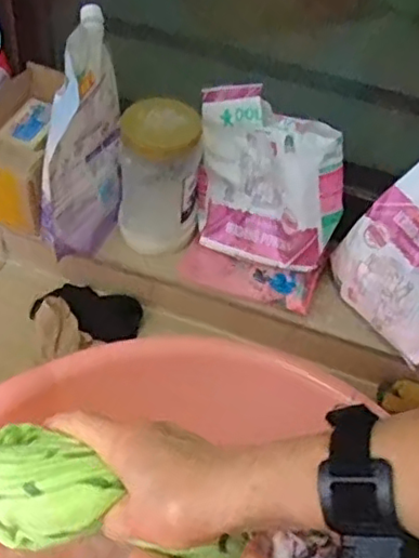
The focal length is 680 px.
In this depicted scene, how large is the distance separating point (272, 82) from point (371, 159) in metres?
0.222

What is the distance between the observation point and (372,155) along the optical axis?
1.186 metres

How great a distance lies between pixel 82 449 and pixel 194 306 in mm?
451

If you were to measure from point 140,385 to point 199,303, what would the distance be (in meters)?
0.246

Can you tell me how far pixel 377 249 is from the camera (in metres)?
0.781

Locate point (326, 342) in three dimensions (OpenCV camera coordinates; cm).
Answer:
(14.2, 7.6, 82.5)

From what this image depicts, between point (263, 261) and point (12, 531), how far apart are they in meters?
0.480

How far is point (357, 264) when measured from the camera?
786mm

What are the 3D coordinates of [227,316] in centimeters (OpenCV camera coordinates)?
(2.3, 4.7, 85.7)

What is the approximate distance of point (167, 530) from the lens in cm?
35.9

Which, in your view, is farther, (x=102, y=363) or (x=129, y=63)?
(x=129, y=63)

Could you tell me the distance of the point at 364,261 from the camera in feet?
2.575

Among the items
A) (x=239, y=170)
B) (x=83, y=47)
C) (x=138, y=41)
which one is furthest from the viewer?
(x=138, y=41)

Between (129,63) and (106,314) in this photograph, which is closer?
(106,314)

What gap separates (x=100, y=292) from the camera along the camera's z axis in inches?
35.23

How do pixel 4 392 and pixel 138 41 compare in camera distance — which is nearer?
pixel 4 392

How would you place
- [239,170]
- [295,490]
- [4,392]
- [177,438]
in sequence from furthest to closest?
[239,170] → [4,392] → [177,438] → [295,490]

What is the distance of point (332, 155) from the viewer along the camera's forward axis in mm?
730

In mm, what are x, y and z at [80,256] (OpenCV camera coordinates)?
(-164, -28, 857)

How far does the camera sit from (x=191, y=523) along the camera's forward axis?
1.166 feet

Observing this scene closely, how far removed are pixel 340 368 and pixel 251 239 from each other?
19.8 centimetres

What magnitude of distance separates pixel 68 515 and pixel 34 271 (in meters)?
0.573

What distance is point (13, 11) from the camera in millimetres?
837
